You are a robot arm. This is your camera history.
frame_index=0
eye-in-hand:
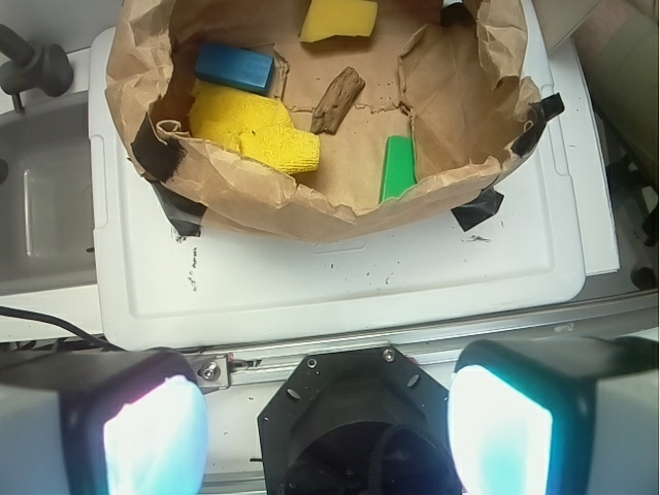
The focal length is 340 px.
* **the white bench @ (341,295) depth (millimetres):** 284
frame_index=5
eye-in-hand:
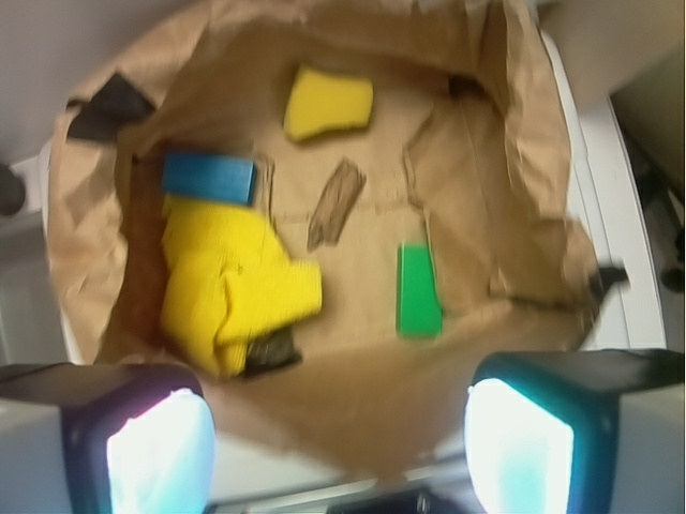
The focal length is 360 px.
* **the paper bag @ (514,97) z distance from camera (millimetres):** 156
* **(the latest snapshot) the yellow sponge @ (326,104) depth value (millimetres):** 230
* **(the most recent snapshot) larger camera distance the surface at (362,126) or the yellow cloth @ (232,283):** surface at (362,126)
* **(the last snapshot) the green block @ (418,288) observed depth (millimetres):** 243
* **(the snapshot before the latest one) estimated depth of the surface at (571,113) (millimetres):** 285
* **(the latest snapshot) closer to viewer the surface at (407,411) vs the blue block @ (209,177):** surface at (407,411)
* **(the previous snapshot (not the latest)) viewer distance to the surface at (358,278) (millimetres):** 285
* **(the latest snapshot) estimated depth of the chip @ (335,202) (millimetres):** 250
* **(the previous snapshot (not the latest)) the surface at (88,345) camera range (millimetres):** 293
